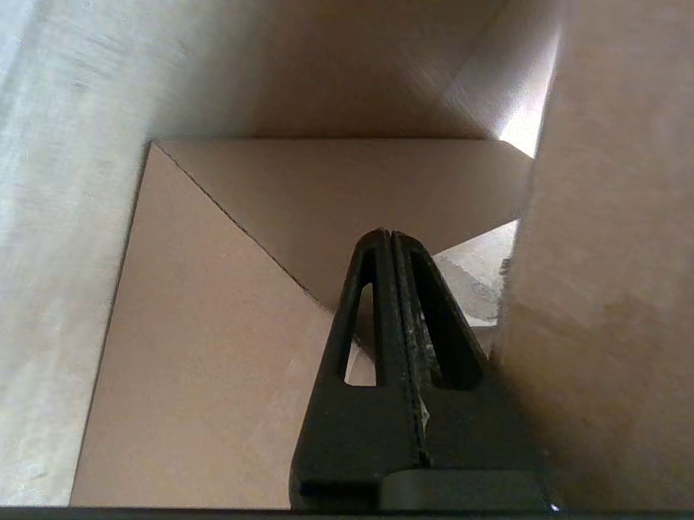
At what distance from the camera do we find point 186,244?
14.8cm

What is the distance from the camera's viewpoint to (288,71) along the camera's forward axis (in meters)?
0.18

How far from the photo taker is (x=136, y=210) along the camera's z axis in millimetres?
162

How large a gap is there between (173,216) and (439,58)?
168mm

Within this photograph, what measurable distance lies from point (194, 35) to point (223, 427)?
4.73 inches

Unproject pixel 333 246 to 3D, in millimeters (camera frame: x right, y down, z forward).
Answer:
(-4, -4, 138)

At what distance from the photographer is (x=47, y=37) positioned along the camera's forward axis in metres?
0.11

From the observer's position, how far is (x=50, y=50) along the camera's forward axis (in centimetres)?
11.3

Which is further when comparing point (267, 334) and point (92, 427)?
point (92, 427)

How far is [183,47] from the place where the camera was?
0.14 meters

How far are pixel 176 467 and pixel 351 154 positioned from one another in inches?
5.71

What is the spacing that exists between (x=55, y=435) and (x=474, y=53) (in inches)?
11.23

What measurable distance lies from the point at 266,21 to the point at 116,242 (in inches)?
3.59

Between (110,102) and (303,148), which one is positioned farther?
(303,148)

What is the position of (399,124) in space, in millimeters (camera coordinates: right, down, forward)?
(29, -74, 256)

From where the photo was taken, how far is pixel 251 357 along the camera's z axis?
13.5 centimetres

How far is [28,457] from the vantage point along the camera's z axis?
0.641 feet

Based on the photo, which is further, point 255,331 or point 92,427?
point 92,427

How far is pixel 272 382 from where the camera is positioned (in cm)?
13.0

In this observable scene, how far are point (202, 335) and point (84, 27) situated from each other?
9.0 cm

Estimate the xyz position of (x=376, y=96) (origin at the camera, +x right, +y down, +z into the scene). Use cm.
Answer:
(1.4, -7.9, 22.6)
